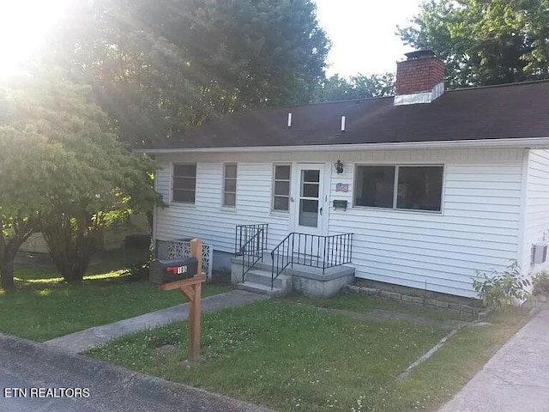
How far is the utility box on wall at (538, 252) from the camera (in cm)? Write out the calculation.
Edge pixels: (539, 243), (539, 264)
True span ≈ 36.3 cm
Span in the image = 264 − 243 = 21 px
Focal length ≈ 460 px
Distance = focal length × true span / span in the image = 460 × 36.3 / 21 = 795.1 cm
